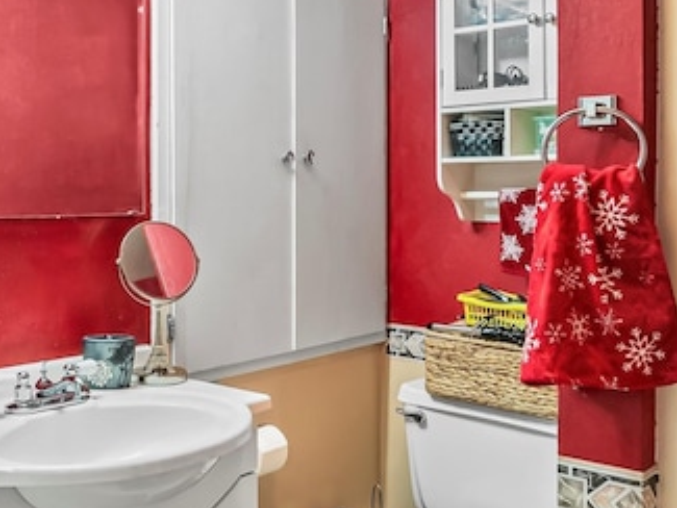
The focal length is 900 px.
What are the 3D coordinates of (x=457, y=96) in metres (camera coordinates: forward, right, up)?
(2.37, 0.31, 0.41)

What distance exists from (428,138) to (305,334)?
2.23 ft

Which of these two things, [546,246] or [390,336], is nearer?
[546,246]

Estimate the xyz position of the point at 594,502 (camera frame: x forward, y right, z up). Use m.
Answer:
(1.34, 0.37, -0.36)

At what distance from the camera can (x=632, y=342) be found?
1267 mm

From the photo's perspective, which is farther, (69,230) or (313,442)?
(313,442)

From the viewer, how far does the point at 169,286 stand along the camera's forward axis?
2.00 metres

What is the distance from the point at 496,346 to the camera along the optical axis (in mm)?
2196

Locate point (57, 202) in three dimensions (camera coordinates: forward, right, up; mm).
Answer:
(1823, -584, 106)

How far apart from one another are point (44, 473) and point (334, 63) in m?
1.52

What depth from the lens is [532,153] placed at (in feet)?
7.62

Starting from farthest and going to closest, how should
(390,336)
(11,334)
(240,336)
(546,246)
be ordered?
1. (390,336)
2. (240,336)
3. (11,334)
4. (546,246)

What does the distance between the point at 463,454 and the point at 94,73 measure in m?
1.27

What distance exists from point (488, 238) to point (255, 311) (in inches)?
27.8

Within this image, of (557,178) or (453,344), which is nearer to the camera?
(557,178)

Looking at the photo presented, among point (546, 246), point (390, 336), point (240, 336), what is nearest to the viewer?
point (546, 246)

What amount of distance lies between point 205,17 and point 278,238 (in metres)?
0.59

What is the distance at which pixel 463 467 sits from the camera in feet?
7.47

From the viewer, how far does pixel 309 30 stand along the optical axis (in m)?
2.39

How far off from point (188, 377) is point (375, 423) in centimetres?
84

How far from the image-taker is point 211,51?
2.13 metres

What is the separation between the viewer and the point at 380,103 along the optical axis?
2645 mm

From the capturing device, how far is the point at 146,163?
201 centimetres
